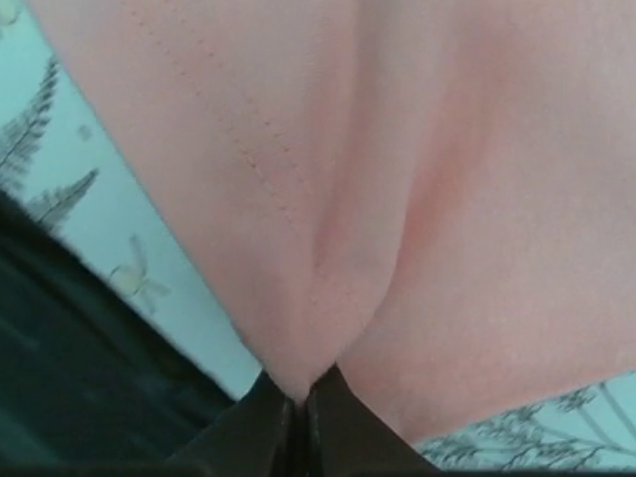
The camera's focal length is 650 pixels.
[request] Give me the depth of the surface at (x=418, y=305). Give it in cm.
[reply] Roughly 15.1 centimeters
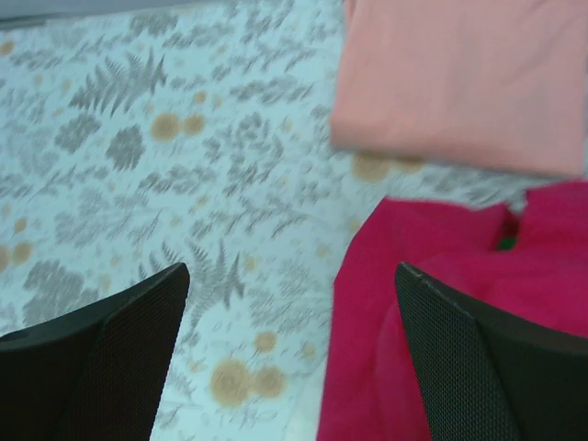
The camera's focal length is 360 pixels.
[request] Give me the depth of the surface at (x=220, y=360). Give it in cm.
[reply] Roughly 37.0 centimeters
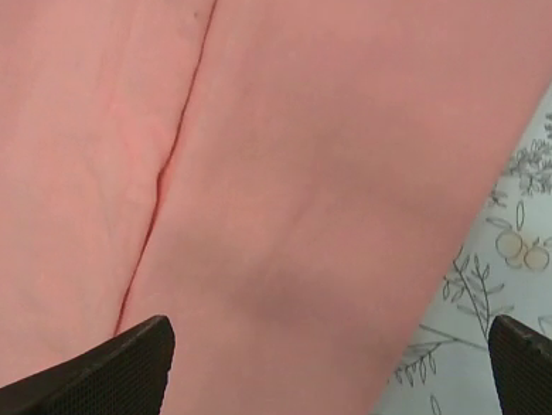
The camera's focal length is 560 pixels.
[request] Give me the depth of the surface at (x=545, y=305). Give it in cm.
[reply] Roughly 18.3 centimeters
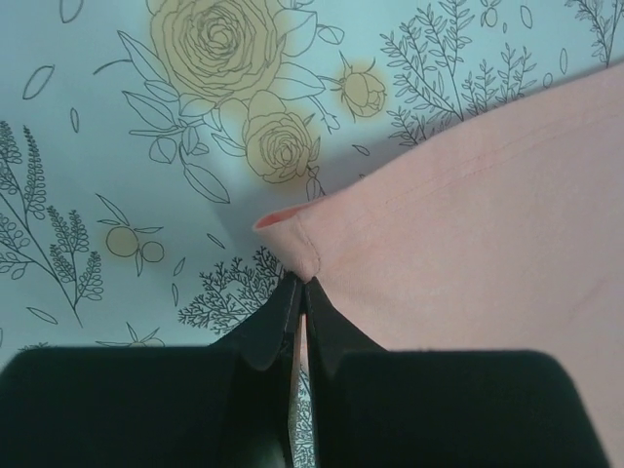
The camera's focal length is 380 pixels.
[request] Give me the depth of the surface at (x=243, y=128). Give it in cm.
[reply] Roughly 13.8 centimeters
